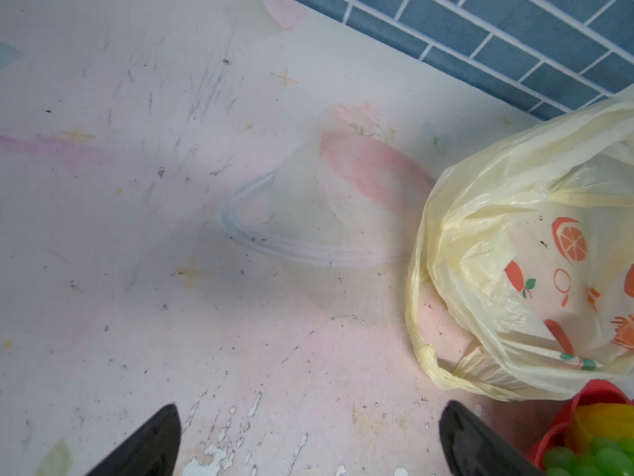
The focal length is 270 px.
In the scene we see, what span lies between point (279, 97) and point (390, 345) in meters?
0.260

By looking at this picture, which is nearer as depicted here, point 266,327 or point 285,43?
point 266,327

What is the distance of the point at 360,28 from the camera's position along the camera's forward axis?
0.394m

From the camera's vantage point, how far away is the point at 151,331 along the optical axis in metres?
0.189

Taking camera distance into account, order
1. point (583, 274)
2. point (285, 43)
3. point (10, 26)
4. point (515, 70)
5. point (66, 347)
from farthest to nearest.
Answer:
point (515, 70), point (583, 274), point (285, 43), point (10, 26), point (66, 347)

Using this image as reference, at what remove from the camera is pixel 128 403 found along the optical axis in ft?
0.566

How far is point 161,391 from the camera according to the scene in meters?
0.181

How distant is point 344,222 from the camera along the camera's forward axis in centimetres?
27.0

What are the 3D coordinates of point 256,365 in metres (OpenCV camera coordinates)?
(-0.048, 0.095, 0.205)

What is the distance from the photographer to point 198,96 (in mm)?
258

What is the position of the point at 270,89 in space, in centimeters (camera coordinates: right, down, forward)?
(-4.9, -14.5, 28.9)

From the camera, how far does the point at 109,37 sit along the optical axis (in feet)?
0.809

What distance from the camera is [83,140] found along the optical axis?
0.213 m

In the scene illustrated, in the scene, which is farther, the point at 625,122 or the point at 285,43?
the point at 285,43

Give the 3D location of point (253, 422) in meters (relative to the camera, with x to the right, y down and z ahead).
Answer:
(-0.048, 0.130, 0.192)

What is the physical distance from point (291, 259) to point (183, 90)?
0.180m

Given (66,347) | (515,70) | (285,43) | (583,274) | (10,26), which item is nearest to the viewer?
(66,347)

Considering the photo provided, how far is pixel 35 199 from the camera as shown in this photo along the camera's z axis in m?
0.190

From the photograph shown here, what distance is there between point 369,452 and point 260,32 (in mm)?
404

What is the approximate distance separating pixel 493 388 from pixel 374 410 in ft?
0.378

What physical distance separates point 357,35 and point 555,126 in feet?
0.826

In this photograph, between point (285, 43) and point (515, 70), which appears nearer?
point (285, 43)

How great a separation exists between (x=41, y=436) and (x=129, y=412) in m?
0.047
